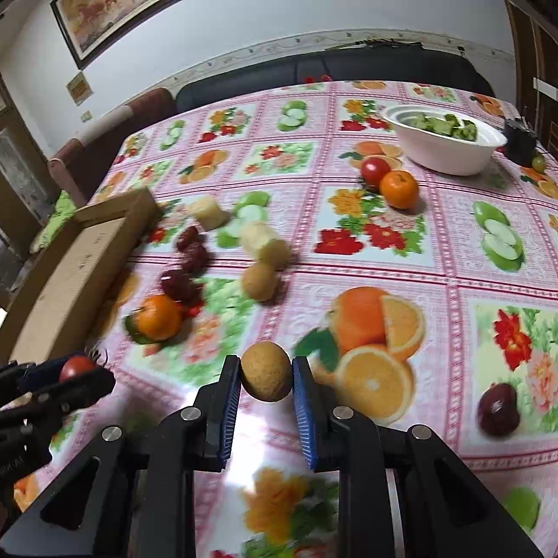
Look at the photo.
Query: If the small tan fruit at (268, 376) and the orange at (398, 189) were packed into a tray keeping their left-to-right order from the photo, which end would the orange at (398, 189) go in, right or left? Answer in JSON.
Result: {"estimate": "right"}
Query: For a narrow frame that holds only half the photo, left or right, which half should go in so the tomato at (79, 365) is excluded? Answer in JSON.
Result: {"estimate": "right"}
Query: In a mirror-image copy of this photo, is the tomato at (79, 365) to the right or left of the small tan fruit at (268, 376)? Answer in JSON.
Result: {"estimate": "right"}
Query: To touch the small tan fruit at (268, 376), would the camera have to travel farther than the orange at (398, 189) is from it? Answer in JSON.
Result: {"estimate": "no"}
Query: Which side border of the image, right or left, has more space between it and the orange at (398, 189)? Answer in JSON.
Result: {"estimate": "left"}
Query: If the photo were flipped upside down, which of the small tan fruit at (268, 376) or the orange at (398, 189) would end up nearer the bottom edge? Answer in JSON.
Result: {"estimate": "the orange"}
